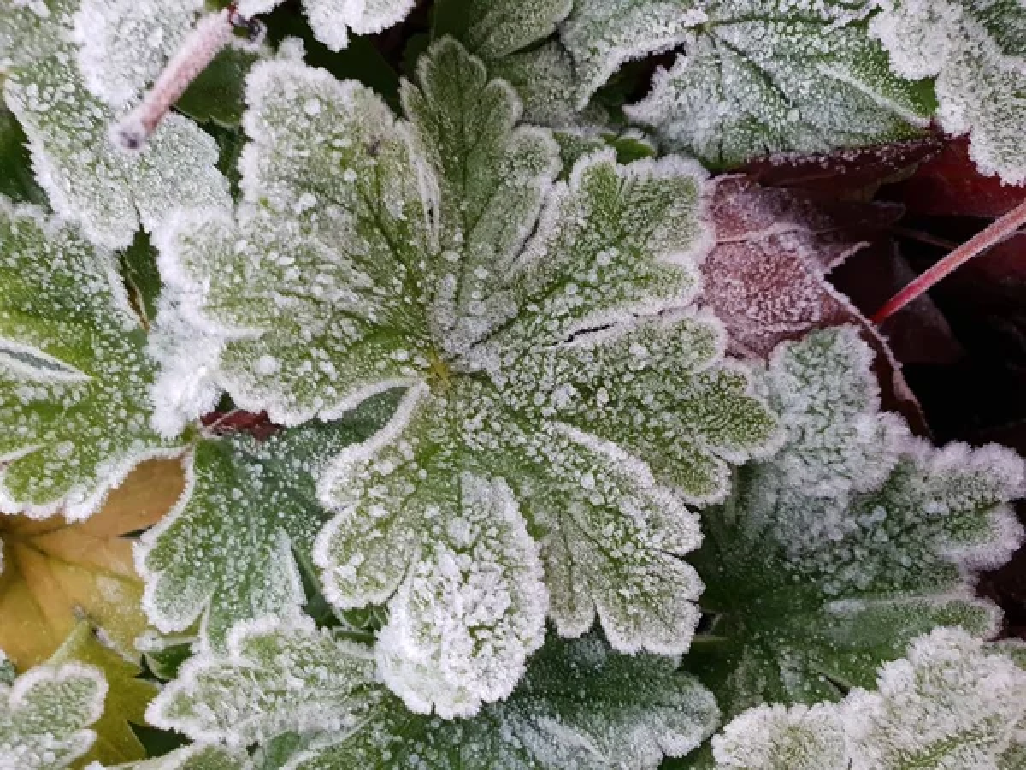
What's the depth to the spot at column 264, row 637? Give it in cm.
approximately 25.0 cm
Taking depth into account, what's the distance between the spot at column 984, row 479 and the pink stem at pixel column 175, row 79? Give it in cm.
approximately 12.5 cm
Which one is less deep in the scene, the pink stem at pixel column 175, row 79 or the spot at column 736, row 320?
the pink stem at pixel column 175, row 79
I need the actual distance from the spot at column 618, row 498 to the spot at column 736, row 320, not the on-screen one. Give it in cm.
approximately 3.4 cm
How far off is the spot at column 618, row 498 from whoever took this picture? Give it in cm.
approximately 24.3 cm
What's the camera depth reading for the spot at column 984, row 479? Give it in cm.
approximately 25.4 cm
